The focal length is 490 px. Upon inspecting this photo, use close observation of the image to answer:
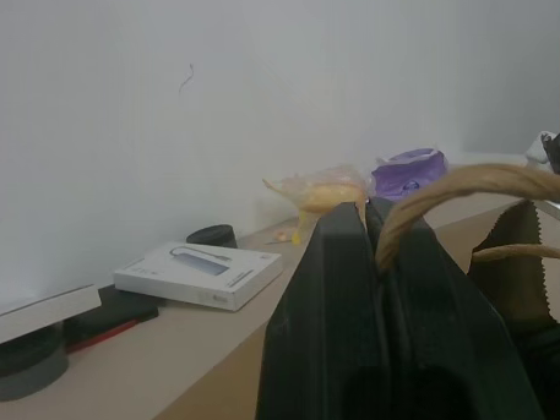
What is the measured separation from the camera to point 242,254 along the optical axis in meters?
0.58

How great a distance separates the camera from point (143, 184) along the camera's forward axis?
65.2 cm

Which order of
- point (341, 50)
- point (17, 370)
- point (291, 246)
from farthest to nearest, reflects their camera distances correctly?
point (341, 50) → point (291, 246) → point (17, 370)

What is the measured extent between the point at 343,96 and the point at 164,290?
1.455 feet

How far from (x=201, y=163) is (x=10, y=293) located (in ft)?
0.91

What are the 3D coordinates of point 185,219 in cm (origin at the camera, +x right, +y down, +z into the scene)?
(-13.0, 1.3, 68.4)

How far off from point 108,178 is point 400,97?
511mm

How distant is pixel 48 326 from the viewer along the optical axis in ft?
1.55

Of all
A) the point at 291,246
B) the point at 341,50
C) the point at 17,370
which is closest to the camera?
the point at 17,370

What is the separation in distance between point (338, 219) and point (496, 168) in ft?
0.08

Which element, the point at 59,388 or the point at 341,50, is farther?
the point at 341,50

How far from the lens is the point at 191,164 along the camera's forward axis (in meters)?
0.68

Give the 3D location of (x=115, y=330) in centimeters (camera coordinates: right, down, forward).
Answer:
(-16.7, 12.3, 51.3)

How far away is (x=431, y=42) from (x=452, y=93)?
0.356ft

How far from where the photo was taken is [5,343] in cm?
45.3

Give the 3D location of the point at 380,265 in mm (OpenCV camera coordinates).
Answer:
(14, 8, 67)

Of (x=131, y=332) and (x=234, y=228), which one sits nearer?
(x=131, y=332)

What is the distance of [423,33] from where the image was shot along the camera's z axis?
855 mm

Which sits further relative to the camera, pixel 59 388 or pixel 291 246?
pixel 291 246

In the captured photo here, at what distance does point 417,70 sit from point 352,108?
0.537ft

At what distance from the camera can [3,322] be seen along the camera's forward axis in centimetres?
44.0

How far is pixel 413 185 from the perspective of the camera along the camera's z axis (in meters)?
0.71

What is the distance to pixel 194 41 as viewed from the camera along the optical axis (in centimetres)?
66.8
